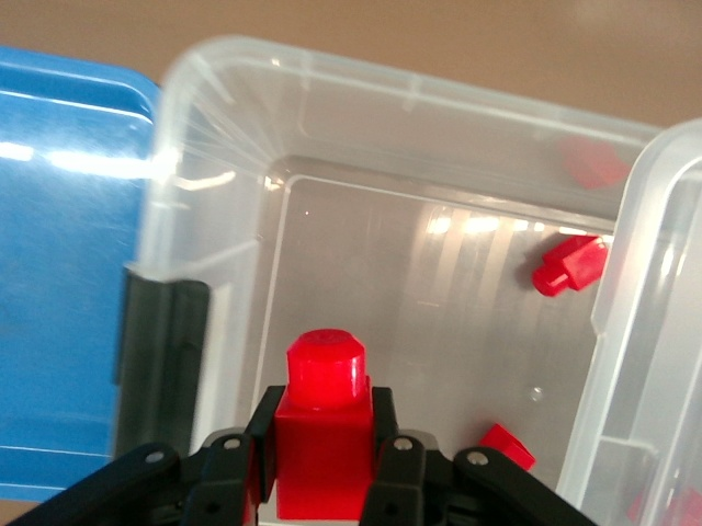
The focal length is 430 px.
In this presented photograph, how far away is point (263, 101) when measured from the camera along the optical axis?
0.201 m

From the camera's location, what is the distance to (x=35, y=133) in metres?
0.317

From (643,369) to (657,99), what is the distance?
9.61 inches

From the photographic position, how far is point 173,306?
0.177 m

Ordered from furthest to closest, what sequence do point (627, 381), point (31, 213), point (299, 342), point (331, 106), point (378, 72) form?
point (31, 213) > point (627, 381) > point (331, 106) > point (378, 72) > point (299, 342)

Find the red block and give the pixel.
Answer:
(323, 438)

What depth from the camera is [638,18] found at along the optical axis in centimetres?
34.3

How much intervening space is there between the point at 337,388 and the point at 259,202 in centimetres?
23.0

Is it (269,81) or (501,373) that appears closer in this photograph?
(269,81)

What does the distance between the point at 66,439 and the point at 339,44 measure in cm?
39.0

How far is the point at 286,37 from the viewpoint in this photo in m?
0.322

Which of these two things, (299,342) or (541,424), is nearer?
(299,342)

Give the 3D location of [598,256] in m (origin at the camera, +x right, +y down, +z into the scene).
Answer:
(0.197, -0.009, 0.341)

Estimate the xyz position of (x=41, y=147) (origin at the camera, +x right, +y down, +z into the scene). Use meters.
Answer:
(-0.237, -0.091, 0.319)

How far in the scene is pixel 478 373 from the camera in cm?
37.2

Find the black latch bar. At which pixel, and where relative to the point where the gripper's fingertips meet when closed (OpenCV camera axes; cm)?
[161,362], offset (-7.2, -2.2, 1.6)

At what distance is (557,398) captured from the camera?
38.3 cm

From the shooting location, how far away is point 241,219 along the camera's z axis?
28.8cm

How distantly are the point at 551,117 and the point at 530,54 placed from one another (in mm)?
202
